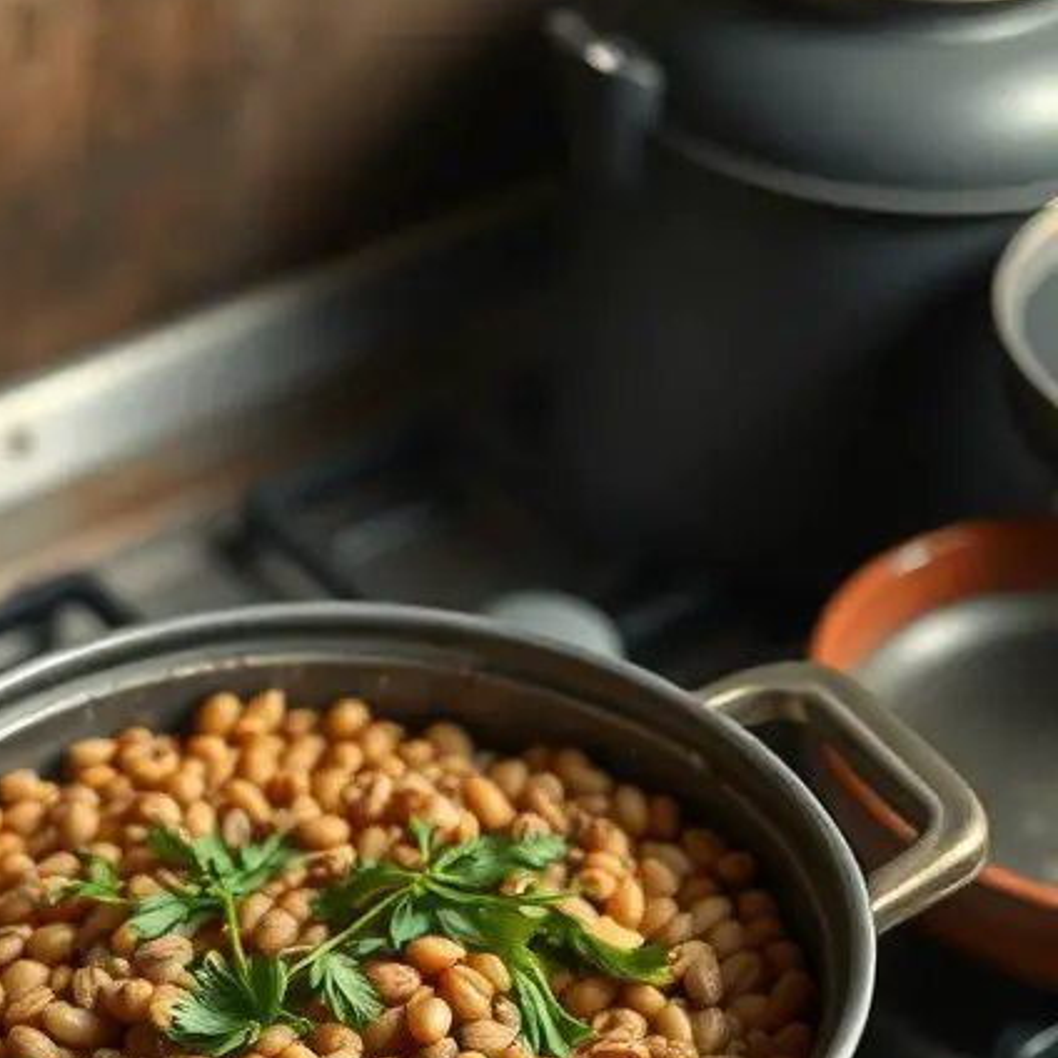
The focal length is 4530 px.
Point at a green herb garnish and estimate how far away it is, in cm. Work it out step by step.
Location: (363, 929)
Edge pixels: (56, 894), (660, 946)
Size in the image = √((660 − 56)² + (946 − 894)²) = 606 px
Real size ≈ 14.0 cm
Distance = focal length × real size ÷ size in the image = 4530 × 14.0 ÷ 606 = 104.7 cm
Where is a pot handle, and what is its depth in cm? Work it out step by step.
Location: (882, 767)
Edge pixels: (772, 667), (969, 879)
Size in the image = √((969 − 772)² + (879 − 667)²) = 289 px
Real size ≈ 6.8 cm
Distance = focal length × real size ÷ size in the image = 4530 × 6.8 ÷ 289 = 106.6 cm
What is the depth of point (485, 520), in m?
1.386
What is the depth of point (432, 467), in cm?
140.5
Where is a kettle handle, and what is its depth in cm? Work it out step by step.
Location: (607, 101)
Edge pixels: (580, 13), (632, 188)
Size in the image = √((632 − 580)² + (188 − 13)²) = 183 px
Real size ≈ 5.1 cm
Distance = focal length × real size ÷ size in the image = 4530 × 5.1 ÷ 183 = 126.2 cm
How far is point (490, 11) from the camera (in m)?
1.420
